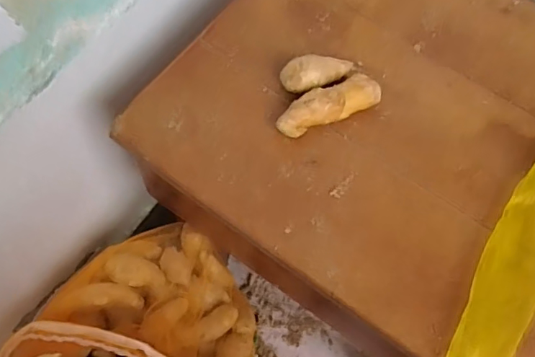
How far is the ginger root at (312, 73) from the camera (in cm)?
41.5
